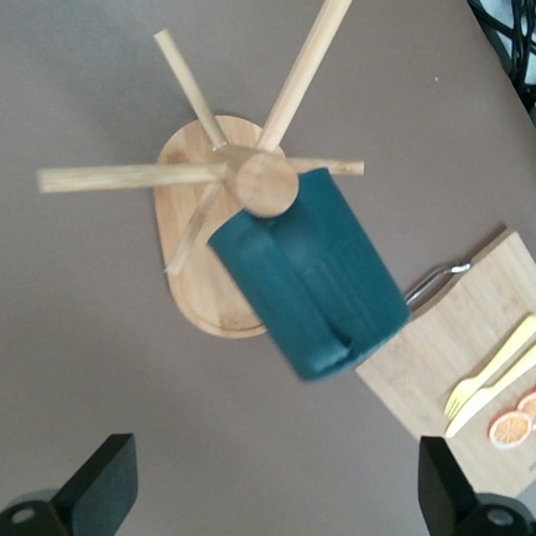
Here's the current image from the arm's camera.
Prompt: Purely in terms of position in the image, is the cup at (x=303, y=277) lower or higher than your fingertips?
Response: higher

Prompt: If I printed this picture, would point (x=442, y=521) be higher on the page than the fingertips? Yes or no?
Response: no

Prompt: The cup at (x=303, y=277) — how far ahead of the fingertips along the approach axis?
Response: 7.2 centimeters

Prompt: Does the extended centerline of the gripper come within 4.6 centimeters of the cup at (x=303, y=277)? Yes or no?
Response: no

